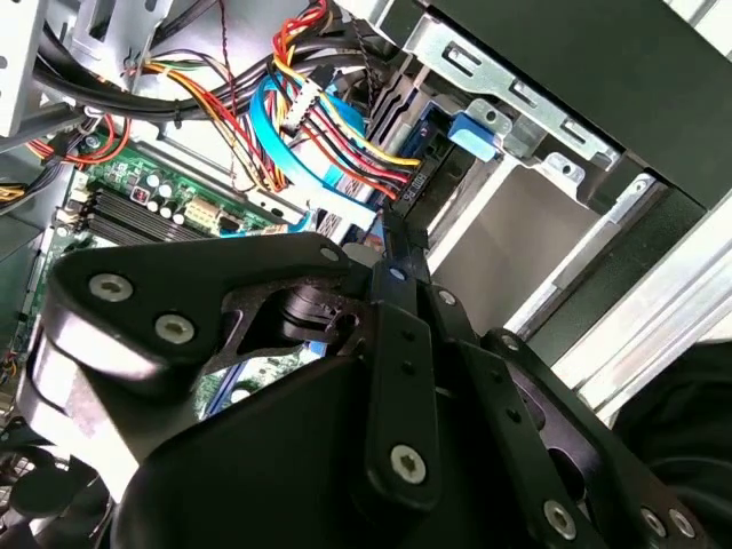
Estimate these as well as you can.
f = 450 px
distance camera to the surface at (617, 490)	84 millimeters
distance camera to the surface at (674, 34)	134 millimeters
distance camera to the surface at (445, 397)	93 millimeters
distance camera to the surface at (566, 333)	185 millimeters
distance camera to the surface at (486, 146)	160 millimeters
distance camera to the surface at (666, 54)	136 millimeters
